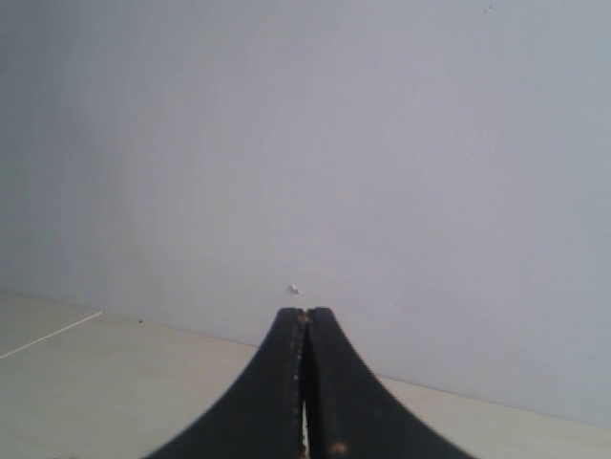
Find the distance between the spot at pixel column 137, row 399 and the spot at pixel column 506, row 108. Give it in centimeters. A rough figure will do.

64 cm

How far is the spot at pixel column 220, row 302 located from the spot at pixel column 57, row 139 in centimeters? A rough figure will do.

47 cm

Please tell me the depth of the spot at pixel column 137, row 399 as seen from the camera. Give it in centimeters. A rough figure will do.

70 cm

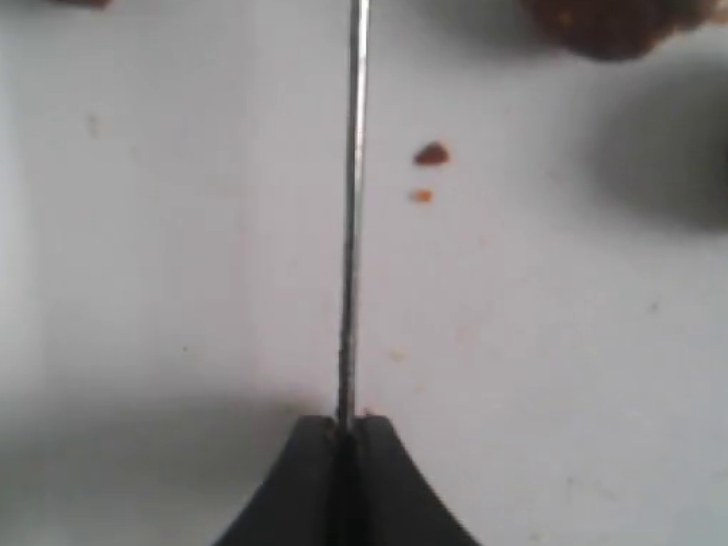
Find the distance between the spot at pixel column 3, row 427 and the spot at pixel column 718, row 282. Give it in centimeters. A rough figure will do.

13 cm

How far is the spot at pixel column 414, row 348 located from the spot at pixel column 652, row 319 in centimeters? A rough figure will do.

4 cm

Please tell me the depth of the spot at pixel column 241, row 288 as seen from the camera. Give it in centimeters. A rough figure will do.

13 cm

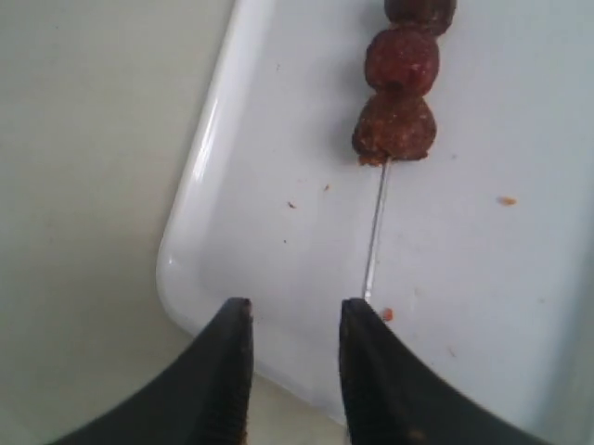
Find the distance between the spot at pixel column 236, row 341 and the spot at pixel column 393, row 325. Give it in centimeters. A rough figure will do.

9 cm

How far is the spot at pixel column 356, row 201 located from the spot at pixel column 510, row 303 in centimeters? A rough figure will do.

7 cm

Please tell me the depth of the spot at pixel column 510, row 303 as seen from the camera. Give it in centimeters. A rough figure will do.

14 cm

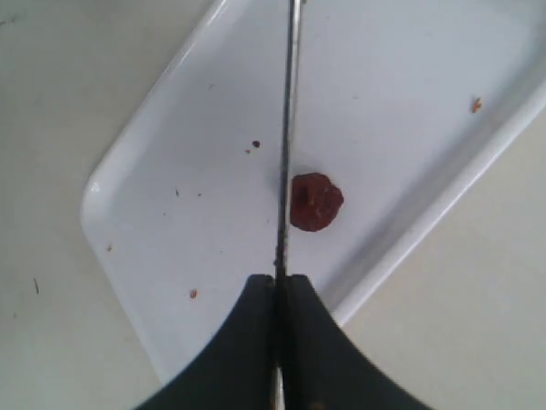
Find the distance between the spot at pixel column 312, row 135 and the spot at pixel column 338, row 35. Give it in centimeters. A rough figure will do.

5 cm

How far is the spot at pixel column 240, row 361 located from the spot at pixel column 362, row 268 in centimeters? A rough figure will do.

13 cm

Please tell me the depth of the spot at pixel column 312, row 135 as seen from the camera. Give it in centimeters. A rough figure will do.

23 cm

